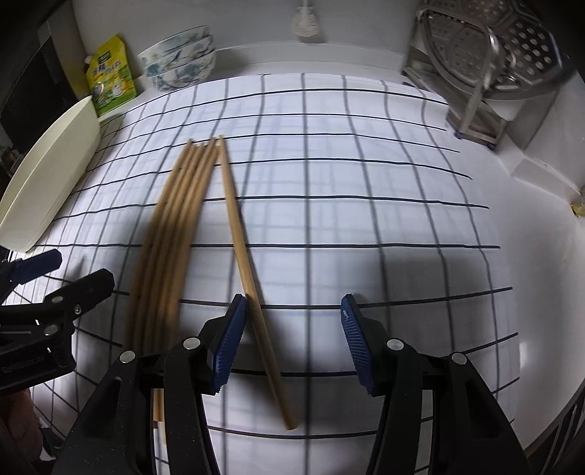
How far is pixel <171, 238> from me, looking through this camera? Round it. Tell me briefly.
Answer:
0.14 m, roughly.
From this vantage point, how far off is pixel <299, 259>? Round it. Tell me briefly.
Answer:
Close to 0.14 m.
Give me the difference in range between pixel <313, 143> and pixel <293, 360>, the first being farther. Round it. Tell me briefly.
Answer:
0.07 m behind.
